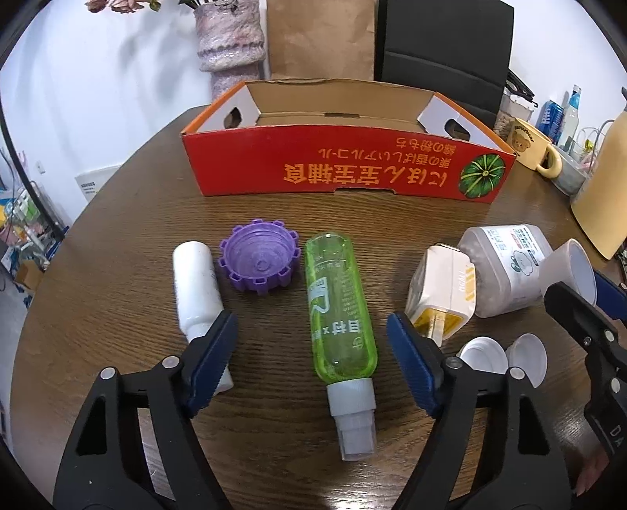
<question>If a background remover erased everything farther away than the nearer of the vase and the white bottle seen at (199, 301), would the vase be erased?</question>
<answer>Yes.</answer>
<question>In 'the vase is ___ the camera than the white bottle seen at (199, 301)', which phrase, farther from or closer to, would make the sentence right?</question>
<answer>Farther from.</answer>
